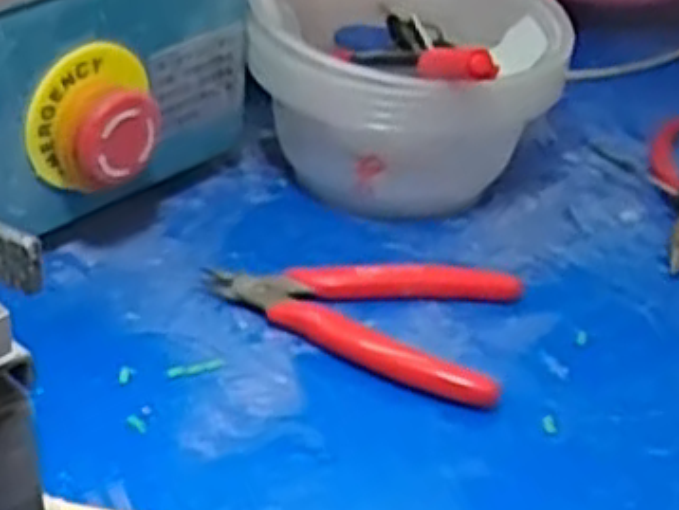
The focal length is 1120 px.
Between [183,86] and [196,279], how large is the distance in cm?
8.3

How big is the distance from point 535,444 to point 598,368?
0.052 m

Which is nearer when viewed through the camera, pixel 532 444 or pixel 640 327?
pixel 532 444

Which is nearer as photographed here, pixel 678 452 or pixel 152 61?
pixel 678 452

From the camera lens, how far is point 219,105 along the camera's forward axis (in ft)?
1.626

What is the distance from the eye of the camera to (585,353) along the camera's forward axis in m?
0.441

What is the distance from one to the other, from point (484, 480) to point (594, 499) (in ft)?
0.119

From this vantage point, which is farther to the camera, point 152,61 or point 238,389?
point 152,61

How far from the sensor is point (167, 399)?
39.9 centimetres

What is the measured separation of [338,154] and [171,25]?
0.088 meters

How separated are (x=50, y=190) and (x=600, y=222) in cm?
24.3

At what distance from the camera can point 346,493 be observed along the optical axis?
37.0 cm

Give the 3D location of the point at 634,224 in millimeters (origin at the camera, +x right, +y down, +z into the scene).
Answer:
(130, -13, 518)

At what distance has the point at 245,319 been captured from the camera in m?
0.438

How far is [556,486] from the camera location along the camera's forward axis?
0.382 m

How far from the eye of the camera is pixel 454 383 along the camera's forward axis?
411 millimetres

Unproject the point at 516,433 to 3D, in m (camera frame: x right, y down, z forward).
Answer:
(0.063, 0.064, 0.404)

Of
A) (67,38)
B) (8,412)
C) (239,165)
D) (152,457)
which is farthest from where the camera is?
(239,165)

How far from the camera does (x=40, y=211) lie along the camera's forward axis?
435mm

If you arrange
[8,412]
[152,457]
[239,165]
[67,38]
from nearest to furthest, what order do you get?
[8,412] < [152,457] < [67,38] < [239,165]

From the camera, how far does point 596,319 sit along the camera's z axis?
0.458 metres

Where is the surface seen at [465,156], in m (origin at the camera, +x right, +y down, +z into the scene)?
(0.052, -0.040, 0.480)

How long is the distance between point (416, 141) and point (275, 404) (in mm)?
130
